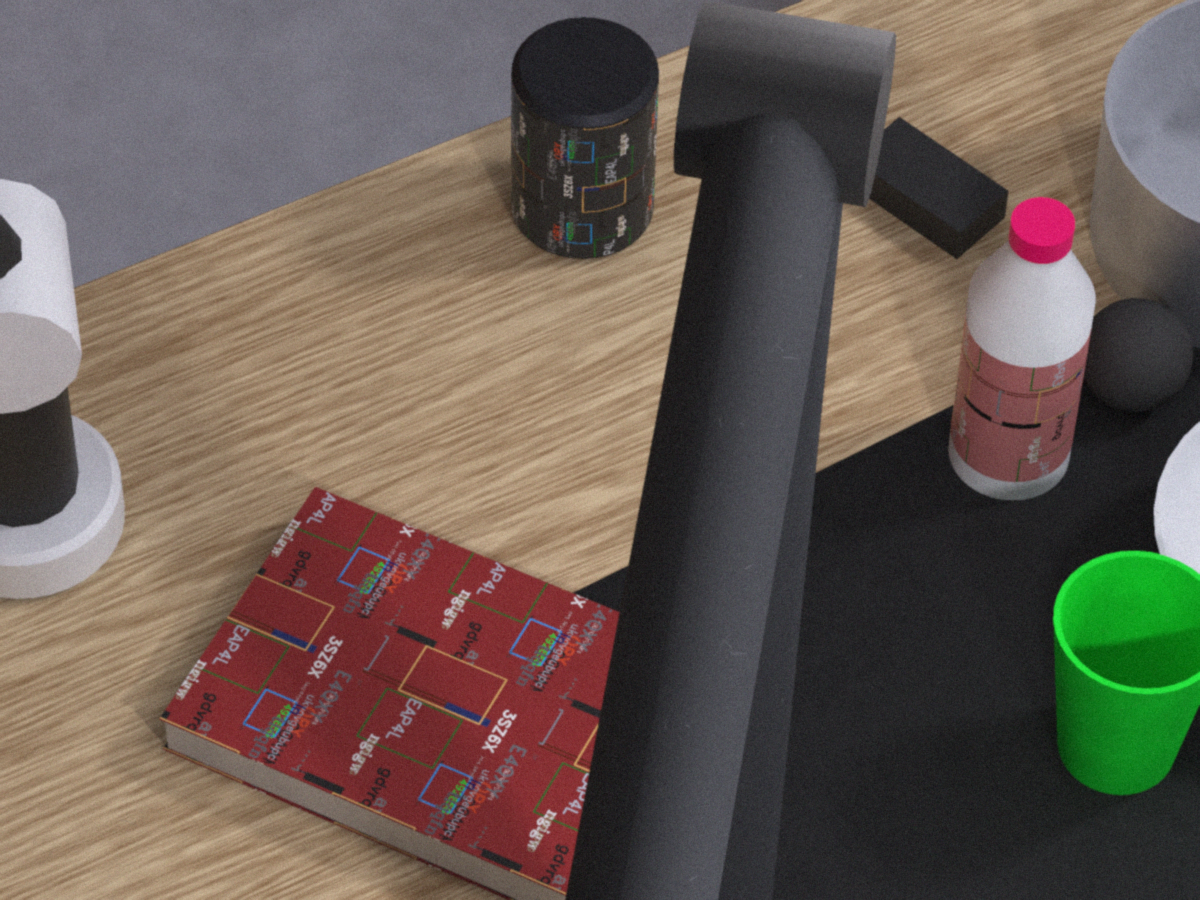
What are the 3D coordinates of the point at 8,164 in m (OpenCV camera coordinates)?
(-0.456, -0.220, 3.398)

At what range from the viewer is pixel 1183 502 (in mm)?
2136

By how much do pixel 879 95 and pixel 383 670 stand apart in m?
0.737

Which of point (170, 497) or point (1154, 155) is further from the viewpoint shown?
point (1154, 155)

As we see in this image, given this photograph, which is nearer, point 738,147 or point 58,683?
point 738,147

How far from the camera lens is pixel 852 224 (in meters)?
2.286

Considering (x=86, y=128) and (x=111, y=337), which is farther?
(x=86, y=128)

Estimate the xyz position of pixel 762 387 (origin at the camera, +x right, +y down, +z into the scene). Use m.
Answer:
(0.050, -0.019, 1.361)

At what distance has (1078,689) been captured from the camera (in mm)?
2011

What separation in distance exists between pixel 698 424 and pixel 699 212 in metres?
0.083

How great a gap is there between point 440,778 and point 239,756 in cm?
9.5

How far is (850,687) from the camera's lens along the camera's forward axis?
6.924 ft

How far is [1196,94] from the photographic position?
91.06 inches

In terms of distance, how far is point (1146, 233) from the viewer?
7.223 feet

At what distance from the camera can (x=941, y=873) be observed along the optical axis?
6.719 feet

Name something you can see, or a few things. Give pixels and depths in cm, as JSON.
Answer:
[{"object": "cup", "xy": [1129, 645], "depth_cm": 207.8}, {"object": "block", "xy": [935, 190], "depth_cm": 227.3}]

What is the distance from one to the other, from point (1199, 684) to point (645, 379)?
363mm

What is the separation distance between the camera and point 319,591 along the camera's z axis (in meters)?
2.107
